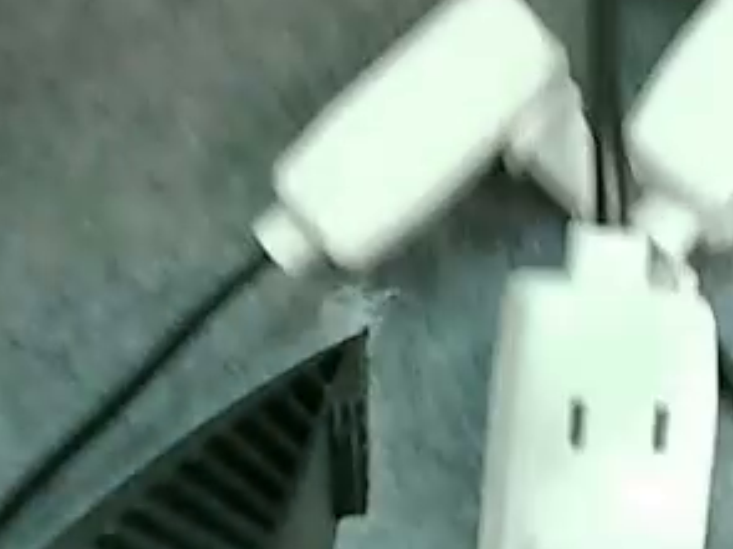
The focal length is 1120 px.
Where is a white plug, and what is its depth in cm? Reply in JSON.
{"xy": [602, 401], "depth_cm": 15.1}
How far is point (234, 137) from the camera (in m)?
0.208
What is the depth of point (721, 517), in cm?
17.8
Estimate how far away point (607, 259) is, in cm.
15.9
